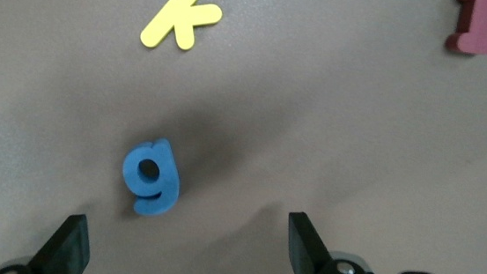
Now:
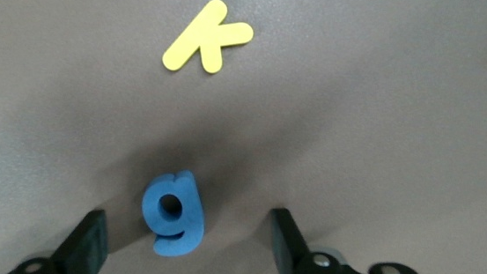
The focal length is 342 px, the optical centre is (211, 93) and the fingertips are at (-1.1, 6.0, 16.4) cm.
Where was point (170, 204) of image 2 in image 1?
[149, 168]
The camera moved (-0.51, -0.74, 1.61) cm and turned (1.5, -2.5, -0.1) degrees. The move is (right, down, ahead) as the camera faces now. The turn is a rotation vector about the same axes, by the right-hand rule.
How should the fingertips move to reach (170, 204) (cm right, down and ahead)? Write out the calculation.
Match in image 1: (149, 168)
Lens distortion: small
Corrected for the turn = (149, 168) rotated by (-1.5, 2.5, 0.1) degrees = (164, 177)
Disparity in y = 177 − 204 = -27 px
Pixels from centre = 177 − 93 = 84 px
Depth = (focal length × move down − pixels from centre × move ahead) ÷ disparity = (342 × (-0.74) − 84 × 1.61) ÷ (-27) = (-253.08 − 135.24) ÷ (-27) = -388.32 ÷ (-27) = 14.4 cm
Right of the camera = (x − centre x) × depth ÷ focal length = (170 − 211) × 14.4 ÷ 342 = -1.7 cm
Down from the camera = (y − centre y) × depth ÷ focal length = (204 − 93) × 14.4 ÷ 342 = 4.7 cm
From the fingertips = (right, down, depth) − fingertips = (-1.7, 4.7, 14.4) − (-1.1, 6.0, 16.4) = (-0.6, -1.3, -2.0) cm
Would the fingertips close on that exact spot? maybe
